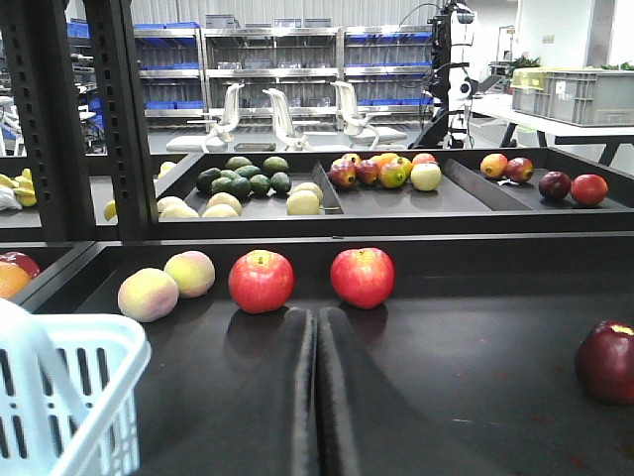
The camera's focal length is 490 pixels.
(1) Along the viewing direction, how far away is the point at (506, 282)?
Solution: 0.83 metres
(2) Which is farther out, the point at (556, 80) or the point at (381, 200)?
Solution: the point at (556, 80)
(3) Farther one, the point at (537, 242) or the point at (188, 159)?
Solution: the point at (188, 159)
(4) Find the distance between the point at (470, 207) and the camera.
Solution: 1.25 metres
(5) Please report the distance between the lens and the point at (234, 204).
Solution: 1.10 metres
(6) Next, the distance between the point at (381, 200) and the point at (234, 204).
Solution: 0.42 metres
